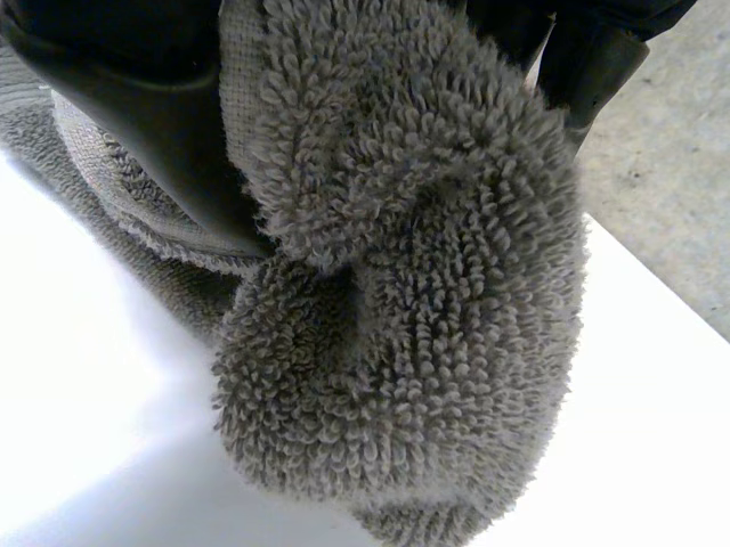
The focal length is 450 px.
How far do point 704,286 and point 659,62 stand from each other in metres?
0.29

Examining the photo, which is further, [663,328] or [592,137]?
[592,137]

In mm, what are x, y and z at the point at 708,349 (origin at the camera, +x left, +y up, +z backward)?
(-398, -91, -510)

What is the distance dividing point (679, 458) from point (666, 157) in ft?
1.35

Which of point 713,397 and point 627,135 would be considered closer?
point 713,397

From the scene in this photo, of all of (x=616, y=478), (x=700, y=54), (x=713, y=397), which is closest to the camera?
(x=616, y=478)

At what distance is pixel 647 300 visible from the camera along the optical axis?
20.70 inches

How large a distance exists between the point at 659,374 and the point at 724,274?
260 mm

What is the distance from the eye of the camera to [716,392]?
43.1 centimetres

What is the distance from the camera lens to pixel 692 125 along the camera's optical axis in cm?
54.6

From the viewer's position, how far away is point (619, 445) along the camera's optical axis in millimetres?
292

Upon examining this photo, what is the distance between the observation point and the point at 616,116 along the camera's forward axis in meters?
0.60

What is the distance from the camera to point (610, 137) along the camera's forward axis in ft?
1.99

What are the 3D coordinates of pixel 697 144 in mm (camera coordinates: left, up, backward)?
(-414, 155, -547)

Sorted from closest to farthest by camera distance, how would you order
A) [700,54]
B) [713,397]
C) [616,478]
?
[616,478] < [713,397] < [700,54]

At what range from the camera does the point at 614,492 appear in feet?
0.85

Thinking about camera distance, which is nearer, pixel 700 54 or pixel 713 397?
pixel 713 397

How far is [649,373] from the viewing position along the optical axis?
15.38 inches

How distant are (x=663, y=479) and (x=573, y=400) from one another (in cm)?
7.3

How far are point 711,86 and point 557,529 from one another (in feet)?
1.84

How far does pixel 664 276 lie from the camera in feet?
1.96

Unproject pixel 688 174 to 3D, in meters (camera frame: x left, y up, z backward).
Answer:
(-0.412, 0.119, -0.559)

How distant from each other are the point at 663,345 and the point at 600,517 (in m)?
0.28
